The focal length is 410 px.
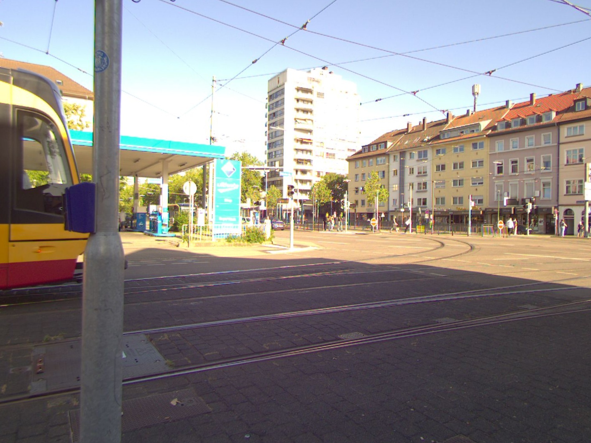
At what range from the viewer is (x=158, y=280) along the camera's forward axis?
27.1 ft

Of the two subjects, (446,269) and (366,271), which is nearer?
(366,271)

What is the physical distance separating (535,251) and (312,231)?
2079 cm

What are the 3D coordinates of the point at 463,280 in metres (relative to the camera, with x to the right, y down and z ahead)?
(3.54, 1.20, 8.84)

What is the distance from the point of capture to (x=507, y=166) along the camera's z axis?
61.6 meters

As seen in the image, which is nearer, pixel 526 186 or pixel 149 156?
pixel 149 156

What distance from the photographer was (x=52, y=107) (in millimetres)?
5779

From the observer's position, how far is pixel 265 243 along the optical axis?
19550 mm

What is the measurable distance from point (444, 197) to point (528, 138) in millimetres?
15608

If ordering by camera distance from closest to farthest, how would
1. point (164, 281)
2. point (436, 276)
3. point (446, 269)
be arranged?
point (164, 281) → point (436, 276) → point (446, 269)

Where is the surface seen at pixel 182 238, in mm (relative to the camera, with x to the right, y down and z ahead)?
(-4902, 691, 17741)

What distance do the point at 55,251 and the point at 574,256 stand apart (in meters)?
16.3

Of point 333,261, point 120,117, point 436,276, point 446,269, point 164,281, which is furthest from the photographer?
point 333,261

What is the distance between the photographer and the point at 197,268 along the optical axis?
1017 centimetres

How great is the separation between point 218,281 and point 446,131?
7010 centimetres

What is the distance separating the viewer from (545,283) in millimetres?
8871

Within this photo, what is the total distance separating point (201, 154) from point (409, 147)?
5997cm

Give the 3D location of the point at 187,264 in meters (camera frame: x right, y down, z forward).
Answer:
(-2.97, 1.13, 11.22)

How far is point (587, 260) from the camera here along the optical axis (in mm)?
13810

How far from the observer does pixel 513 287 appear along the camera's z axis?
26.7 ft

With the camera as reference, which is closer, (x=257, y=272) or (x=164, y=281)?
(x=164, y=281)

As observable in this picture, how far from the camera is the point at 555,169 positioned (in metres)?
55.9

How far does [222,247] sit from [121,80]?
51.2 ft
